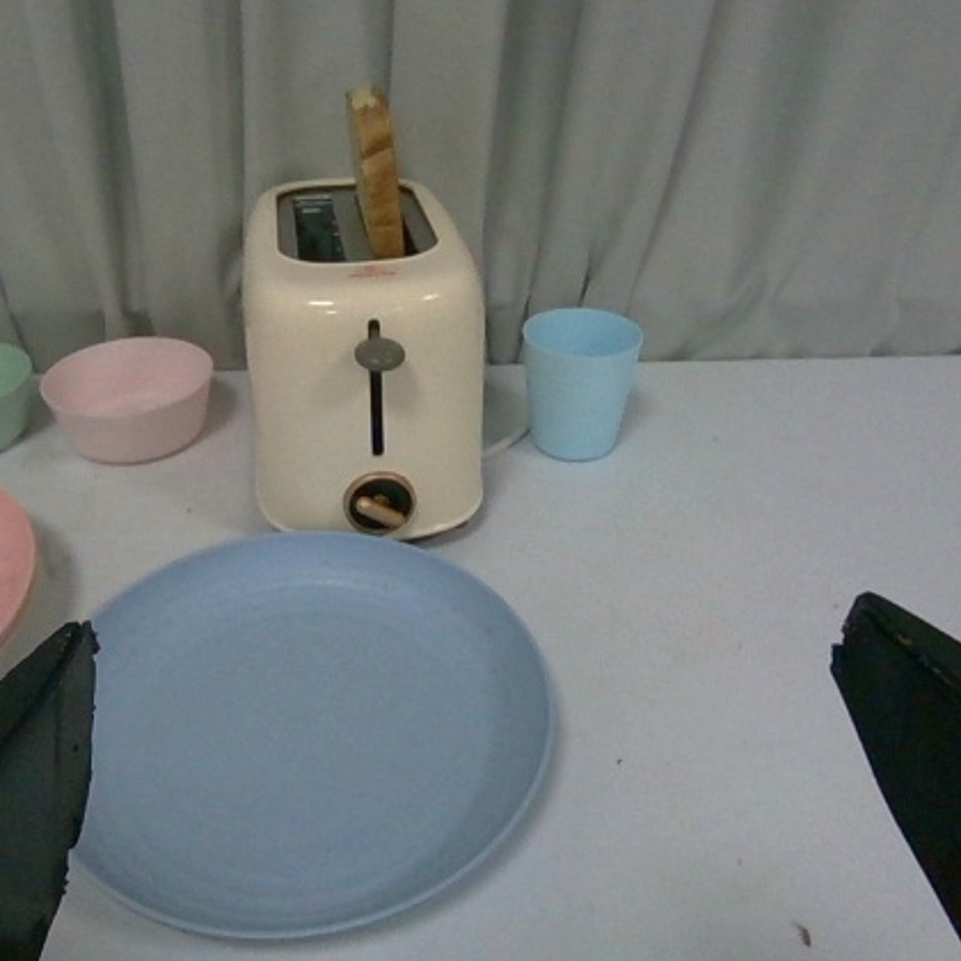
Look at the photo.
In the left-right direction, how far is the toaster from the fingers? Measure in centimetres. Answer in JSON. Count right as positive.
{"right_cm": -0.4}

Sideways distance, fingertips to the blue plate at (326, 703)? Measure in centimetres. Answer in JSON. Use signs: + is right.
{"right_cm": -2.3}

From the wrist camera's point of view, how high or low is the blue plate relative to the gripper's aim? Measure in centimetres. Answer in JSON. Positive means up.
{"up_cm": -25.7}

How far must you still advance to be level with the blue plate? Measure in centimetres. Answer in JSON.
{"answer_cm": 22.7}

